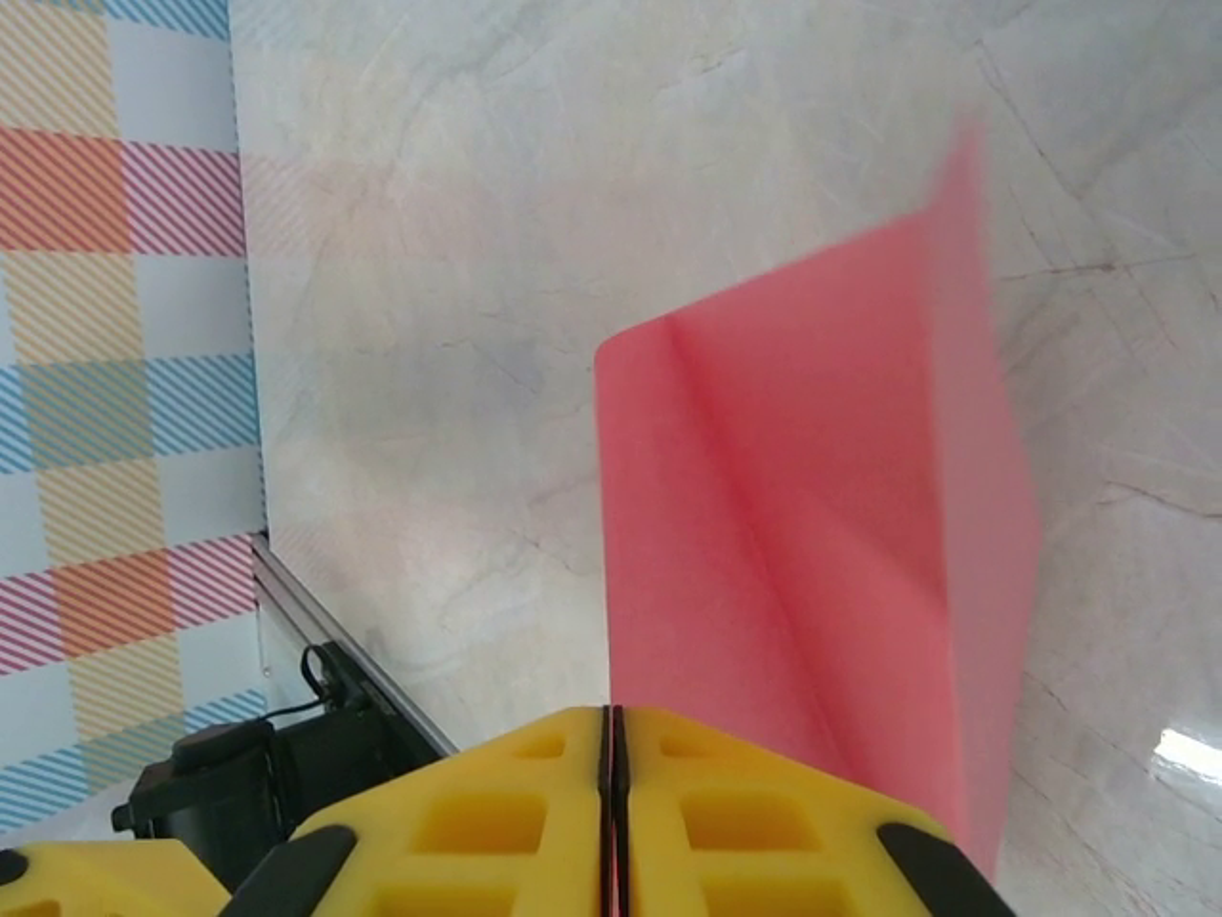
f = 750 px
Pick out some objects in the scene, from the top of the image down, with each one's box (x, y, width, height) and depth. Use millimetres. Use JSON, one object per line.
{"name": "checkered tablecloth", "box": [0, 0, 263, 831], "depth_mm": 659}
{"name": "pink folded paper", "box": [596, 130, 443, 741], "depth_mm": 203}

